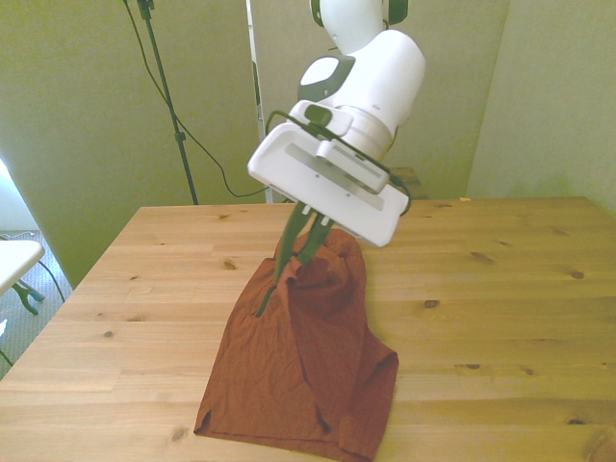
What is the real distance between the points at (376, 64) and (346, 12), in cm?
22.9
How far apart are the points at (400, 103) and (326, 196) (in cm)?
15.1
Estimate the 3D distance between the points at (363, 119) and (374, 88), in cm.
4.4
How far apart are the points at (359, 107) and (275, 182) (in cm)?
13.6
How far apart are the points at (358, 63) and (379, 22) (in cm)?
21.4
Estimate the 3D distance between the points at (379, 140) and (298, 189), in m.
0.117
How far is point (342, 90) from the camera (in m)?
0.484
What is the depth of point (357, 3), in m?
0.618
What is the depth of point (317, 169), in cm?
46.6
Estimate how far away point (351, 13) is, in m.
0.626
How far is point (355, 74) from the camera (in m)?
0.473
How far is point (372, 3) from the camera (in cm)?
62.0
